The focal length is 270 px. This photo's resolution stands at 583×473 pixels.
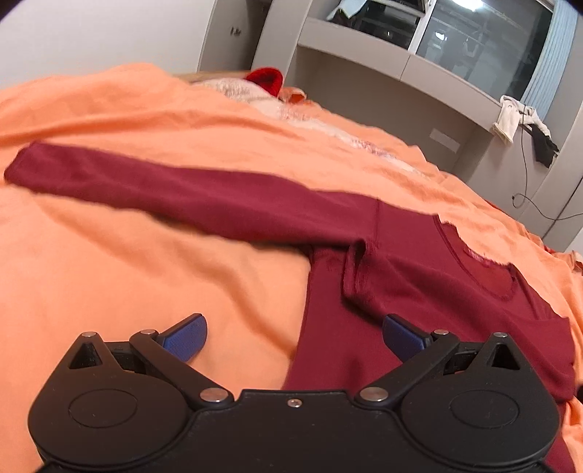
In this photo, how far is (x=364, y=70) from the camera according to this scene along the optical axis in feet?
5.679

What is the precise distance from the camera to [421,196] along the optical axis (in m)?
0.445

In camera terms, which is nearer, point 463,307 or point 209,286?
point 209,286

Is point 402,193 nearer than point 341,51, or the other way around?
point 402,193

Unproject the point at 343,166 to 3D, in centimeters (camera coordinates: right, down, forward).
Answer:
(7.6, -13.1, 40.6)

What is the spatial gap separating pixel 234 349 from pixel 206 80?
86.2 cm

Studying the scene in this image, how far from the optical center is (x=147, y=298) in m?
0.152

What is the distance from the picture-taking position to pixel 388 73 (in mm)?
1308

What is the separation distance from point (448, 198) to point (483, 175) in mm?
1308

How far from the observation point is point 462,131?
1.689 meters

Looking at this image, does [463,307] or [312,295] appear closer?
[312,295]

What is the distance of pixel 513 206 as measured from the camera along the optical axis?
1.344 m

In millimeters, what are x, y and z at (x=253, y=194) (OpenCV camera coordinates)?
(-42, -57, 272)

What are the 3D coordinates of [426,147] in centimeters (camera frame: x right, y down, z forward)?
(105.3, -82.3, 188.7)

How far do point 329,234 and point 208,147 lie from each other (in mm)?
208

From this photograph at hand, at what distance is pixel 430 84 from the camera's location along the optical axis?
4.064 feet

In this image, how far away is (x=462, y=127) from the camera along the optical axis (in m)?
1.674

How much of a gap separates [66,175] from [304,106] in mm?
1046

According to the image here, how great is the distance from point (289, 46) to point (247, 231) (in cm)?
175.9

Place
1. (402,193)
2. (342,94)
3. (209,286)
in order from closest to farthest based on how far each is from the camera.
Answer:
(209,286)
(402,193)
(342,94)

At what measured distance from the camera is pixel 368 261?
0.254 metres

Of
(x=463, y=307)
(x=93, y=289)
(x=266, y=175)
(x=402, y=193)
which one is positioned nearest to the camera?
(x=93, y=289)

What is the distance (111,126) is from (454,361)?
1.445 ft
